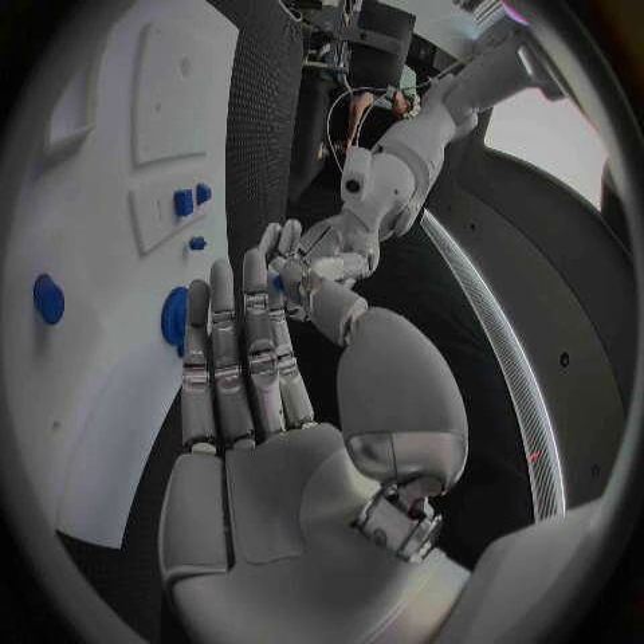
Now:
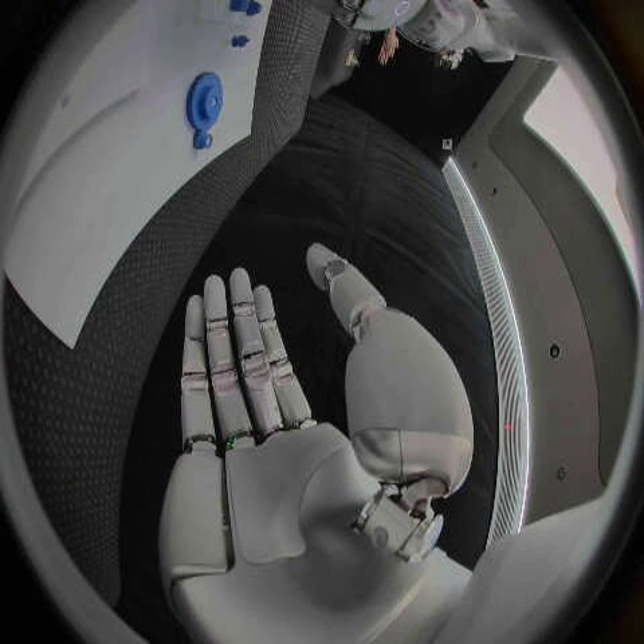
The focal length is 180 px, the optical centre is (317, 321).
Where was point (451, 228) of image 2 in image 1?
[440, 281]
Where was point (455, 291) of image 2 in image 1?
[456, 347]
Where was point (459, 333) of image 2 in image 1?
[467, 388]
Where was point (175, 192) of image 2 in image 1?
[172, 399]
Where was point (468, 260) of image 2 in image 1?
[463, 306]
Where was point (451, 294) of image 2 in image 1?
[452, 352]
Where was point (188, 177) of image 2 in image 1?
[181, 382]
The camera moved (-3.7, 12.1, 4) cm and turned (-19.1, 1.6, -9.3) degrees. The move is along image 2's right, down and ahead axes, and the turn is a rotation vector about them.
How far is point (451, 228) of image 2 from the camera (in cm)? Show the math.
Match in image 1: (440, 281)
Lens distortion: too large to triangulate
Estimated depth ≈ 144.7 cm
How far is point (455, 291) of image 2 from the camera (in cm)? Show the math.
Match in image 1: (456, 347)
Lens distortion: too large to triangulate
Estimated depth ≈ 110.9 cm
